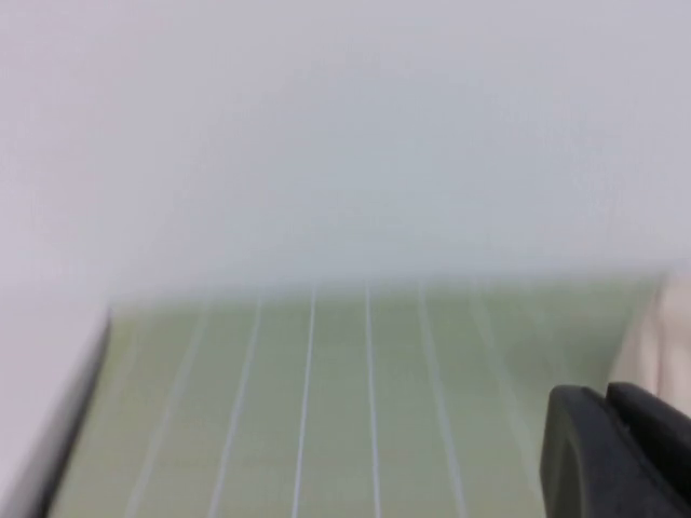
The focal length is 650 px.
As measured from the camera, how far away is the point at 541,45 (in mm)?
553

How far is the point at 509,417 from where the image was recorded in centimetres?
45.0

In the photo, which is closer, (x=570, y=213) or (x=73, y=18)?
(x=73, y=18)

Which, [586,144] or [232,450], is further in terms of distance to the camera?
[586,144]

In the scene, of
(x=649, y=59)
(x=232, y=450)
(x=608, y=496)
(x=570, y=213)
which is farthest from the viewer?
(x=570, y=213)

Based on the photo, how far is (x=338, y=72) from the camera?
552 millimetres

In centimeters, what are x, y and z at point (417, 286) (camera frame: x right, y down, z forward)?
(7.3, 1.8, 62.1)

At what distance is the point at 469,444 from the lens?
0.428 meters

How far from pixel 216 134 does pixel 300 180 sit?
85mm

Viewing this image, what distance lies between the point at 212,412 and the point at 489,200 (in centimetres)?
32.2

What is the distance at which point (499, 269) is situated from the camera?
0.643 metres

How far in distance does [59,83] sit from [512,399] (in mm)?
433

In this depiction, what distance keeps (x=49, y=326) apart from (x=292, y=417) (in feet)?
0.806

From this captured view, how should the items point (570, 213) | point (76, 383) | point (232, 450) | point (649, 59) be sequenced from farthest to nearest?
point (570, 213) → point (649, 59) → point (76, 383) → point (232, 450)

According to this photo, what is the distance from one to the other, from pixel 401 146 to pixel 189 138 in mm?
186

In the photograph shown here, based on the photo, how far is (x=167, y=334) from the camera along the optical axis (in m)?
0.567

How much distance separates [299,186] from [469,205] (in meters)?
0.161

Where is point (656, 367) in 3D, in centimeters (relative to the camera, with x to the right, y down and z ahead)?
(19.3, 6.1, 40.3)

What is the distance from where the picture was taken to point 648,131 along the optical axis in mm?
592

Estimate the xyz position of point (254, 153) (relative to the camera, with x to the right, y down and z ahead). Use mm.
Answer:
(-77, -101, 576)

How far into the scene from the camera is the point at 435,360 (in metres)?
0.512

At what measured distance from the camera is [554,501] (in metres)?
0.105

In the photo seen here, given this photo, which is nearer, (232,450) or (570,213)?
(232,450)
